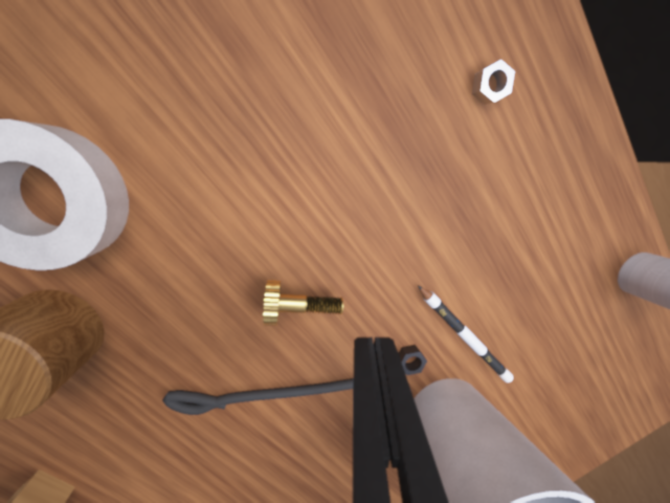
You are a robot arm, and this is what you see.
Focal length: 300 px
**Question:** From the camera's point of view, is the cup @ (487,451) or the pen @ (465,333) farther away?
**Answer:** The pen is farther.

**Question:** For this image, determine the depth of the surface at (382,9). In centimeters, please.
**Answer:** It's roughly 14.2 centimeters from the lens.

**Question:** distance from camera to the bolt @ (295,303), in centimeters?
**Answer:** Close to 16.2 centimeters.

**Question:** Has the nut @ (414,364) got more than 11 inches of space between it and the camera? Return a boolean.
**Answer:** False

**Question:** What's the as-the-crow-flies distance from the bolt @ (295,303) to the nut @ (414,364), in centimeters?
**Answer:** About 9.4 centimeters.

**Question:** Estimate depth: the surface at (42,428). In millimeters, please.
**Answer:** Roughly 183 millimeters from the viewpoint.

